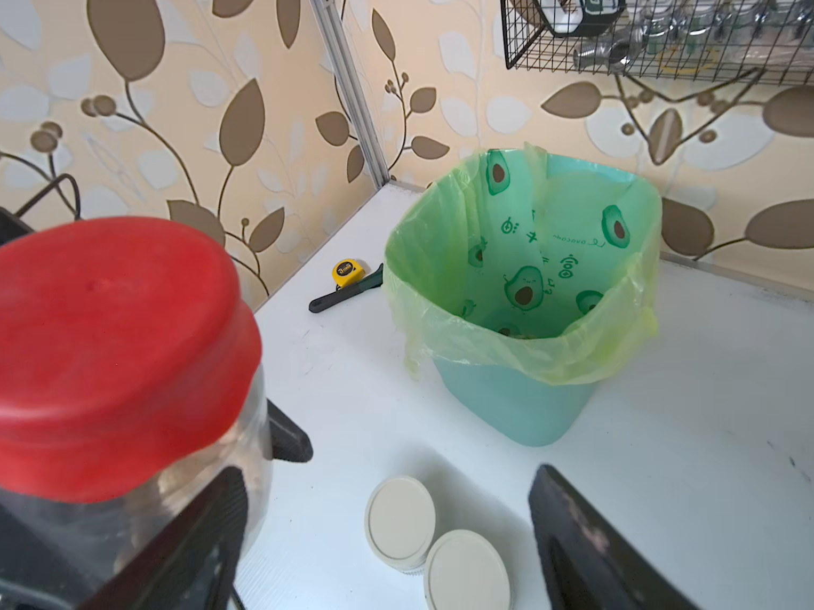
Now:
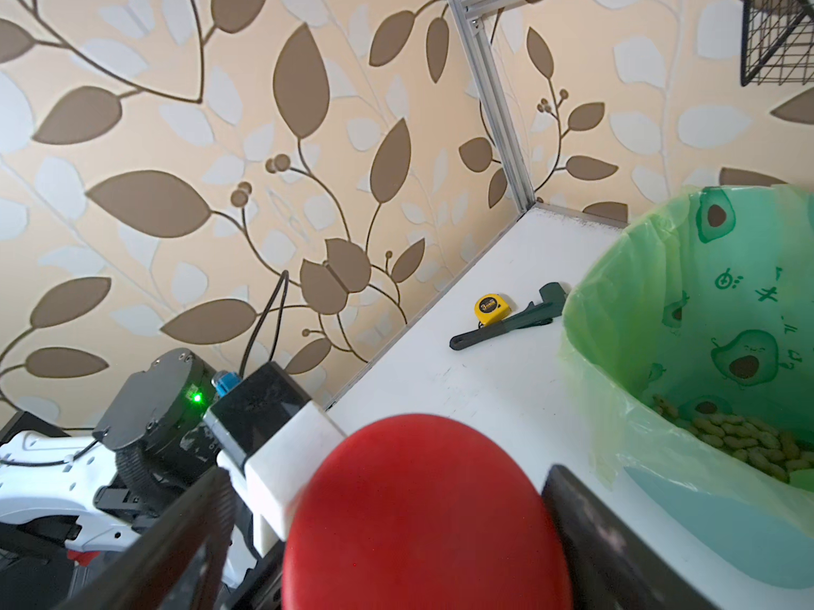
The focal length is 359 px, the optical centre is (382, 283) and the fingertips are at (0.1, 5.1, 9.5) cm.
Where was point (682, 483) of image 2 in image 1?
[460, 361]
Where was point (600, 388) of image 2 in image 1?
[408, 299]
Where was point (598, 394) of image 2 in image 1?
[407, 305]
